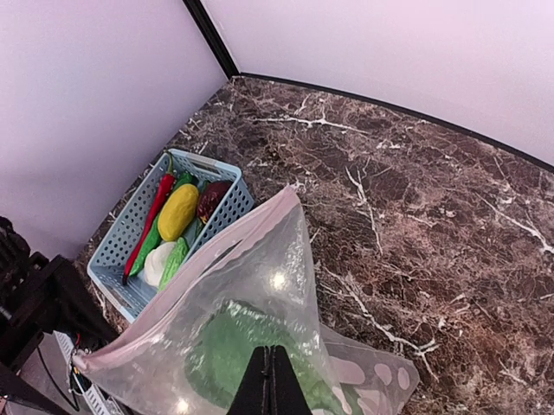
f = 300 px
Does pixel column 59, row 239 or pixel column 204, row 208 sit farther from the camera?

pixel column 59, row 239

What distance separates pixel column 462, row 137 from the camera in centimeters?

44.6 cm

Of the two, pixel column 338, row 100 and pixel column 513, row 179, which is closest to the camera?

pixel column 513, row 179

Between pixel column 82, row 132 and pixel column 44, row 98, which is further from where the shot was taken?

pixel column 82, row 132

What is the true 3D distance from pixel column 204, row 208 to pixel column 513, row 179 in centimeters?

51.8 cm

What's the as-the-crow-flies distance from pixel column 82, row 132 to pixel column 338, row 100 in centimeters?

58.5 cm

